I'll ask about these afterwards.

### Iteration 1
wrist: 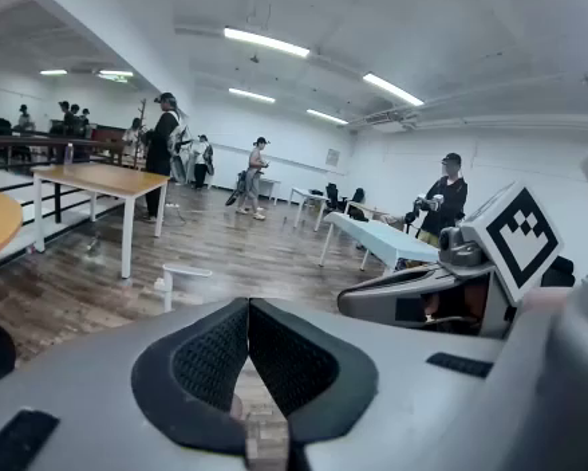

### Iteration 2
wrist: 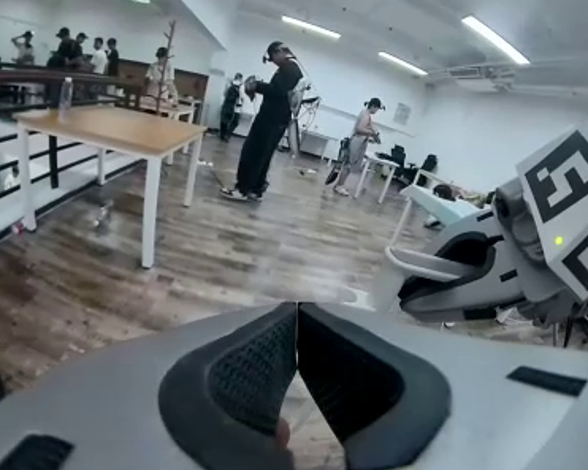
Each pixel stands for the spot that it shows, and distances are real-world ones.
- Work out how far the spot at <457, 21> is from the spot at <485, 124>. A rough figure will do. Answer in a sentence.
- The vector from the spot at <457, 21> to the spot at <485, 124> has a length of 225 centimetres.
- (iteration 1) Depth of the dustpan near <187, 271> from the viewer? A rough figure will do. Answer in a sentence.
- The estimated depth of the dustpan near <187, 271> from the camera is 48 centimetres.
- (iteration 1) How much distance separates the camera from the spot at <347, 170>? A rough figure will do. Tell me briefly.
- The spot at <347, 170> is at a depth of 669 centimetres.
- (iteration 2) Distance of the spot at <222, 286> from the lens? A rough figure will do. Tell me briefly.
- The spot at <222, 286> sits 147 centimetres from the camera.
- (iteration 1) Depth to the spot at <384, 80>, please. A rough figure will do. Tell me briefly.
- The spot at <384, 80> sits 264 centimetres from the camera.
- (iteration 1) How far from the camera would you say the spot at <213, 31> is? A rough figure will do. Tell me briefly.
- The depth of the spot at <213, 31> is 236 centimetres.
